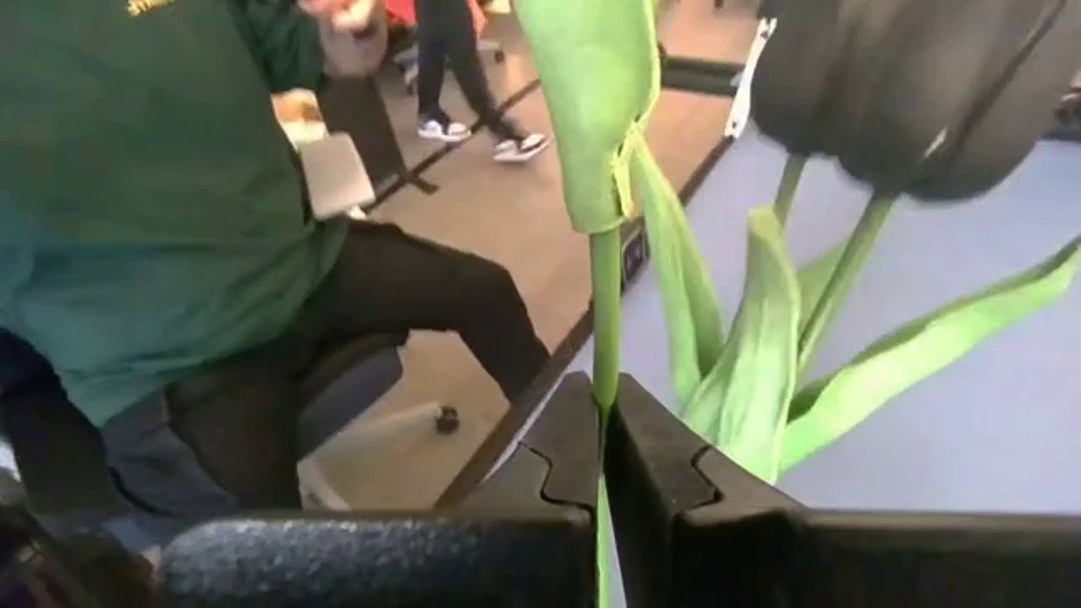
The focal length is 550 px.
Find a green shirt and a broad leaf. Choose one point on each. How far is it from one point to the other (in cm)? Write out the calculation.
Green shirt: at (166, 254), depth ≈ 59.5 cm
Broad leaf: at (939, 336), depth ≈ 12.0 cm
Offset across the image ≈ 51.4 cm
Depth offset = 59.5 − 12.0 = 47.5 cm
Straight-line distance = √(offset across the image² + depth offset²) = √(51.4² + 47.5²) = 70.0 cm
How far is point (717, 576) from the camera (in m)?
0.048
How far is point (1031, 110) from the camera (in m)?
0.094
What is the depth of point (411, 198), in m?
2.269
